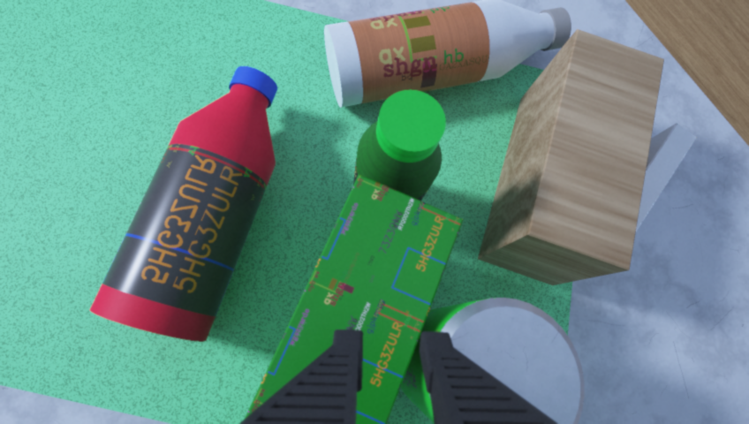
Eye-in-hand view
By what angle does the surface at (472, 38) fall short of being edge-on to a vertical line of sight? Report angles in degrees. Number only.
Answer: 63
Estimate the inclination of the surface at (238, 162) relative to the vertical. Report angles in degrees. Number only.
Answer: 52
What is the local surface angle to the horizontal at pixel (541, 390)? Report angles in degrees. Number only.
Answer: 0
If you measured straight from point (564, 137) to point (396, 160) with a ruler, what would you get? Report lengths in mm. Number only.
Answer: 109
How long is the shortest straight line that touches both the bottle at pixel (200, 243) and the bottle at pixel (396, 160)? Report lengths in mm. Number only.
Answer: 54
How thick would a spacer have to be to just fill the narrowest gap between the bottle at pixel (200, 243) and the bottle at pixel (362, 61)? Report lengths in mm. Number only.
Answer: 42
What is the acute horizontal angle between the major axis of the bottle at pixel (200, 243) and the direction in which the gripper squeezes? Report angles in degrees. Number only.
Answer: 75
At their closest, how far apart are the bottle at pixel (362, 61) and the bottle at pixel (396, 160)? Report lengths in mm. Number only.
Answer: 48
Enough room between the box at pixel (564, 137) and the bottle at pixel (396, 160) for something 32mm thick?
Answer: yes
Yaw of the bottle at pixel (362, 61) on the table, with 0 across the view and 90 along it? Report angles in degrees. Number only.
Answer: 14
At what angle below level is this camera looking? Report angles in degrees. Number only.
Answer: 74
